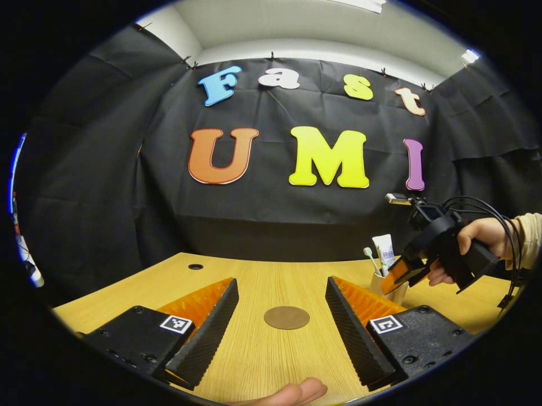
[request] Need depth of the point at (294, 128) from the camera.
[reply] The depth is 72.9 cm.
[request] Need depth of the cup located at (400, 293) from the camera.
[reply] The depth is 24.2 cm.
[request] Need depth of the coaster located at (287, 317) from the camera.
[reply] The depth is 28.4 cm.
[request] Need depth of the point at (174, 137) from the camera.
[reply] The depth is 66.6 cm.
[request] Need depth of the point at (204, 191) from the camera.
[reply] The depth is 67.9 cm.
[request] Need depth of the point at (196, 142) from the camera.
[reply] The depth is 69.6 cm.
